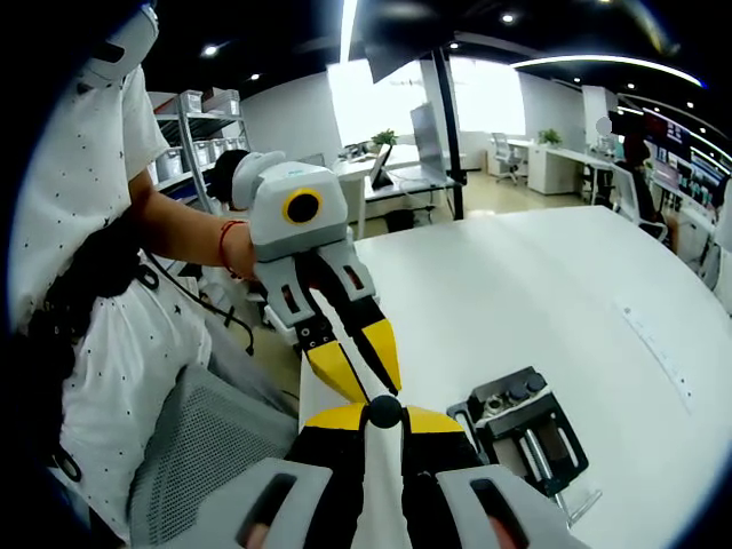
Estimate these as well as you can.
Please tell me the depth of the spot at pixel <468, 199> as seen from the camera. 2923 millimeters
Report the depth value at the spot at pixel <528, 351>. 292 millimeters
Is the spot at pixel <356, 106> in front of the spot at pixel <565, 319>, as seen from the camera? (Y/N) N
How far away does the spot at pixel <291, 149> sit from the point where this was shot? 3561 millimeters
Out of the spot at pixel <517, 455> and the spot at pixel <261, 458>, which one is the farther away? the spot at pixel <261, 458>
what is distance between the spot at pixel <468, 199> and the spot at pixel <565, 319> 3030 millimeters
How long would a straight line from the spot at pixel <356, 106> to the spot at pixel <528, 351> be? 4413 millimeters
